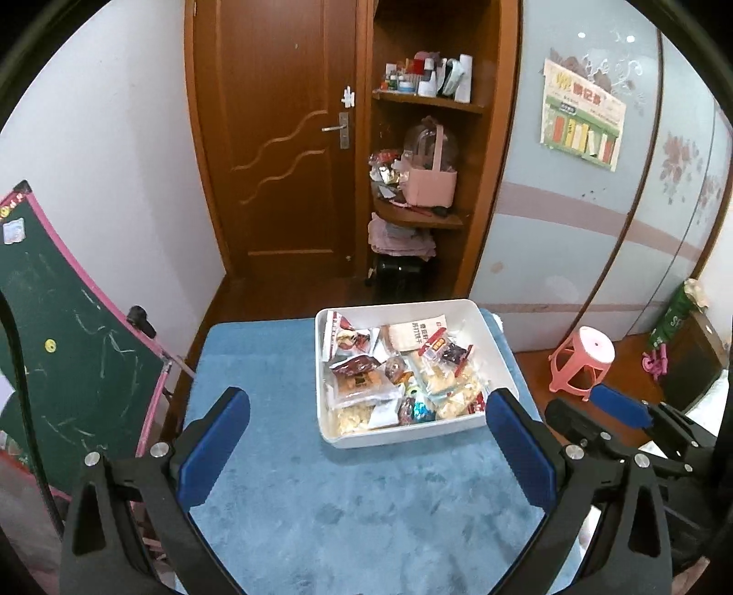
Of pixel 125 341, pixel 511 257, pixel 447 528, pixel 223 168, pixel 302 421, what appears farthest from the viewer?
pixel 223 168

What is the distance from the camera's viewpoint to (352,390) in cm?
42.4

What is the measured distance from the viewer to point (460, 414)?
1.275ft

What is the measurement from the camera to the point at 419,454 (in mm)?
389

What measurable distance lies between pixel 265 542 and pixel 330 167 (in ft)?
4.721

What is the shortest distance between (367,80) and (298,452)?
136.6 cm

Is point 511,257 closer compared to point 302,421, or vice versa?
point 302,421

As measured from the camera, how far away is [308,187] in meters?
1.371

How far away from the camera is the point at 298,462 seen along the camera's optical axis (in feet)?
1.225

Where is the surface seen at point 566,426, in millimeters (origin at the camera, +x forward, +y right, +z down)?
(115, 111, 70)

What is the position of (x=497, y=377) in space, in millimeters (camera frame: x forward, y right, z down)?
(440, 228, 138)

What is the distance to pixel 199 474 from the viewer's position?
64 mm

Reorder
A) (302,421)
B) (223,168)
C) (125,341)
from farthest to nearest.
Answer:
(223,168) → (125,341) → (302,421)

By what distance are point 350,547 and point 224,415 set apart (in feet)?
1.174

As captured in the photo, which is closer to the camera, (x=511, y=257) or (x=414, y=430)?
(x=414, y=430)

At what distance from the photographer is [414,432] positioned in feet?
1.203

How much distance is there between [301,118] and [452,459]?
1.405m

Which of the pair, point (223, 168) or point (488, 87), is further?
point (223, 168)

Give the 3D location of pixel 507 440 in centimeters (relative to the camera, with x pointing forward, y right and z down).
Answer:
(8.5, 5.2, 5.2)

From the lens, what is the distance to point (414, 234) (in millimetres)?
1247

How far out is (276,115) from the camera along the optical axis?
110.0 cm

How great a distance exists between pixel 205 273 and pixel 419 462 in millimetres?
1476

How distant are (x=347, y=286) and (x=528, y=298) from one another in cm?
102.3
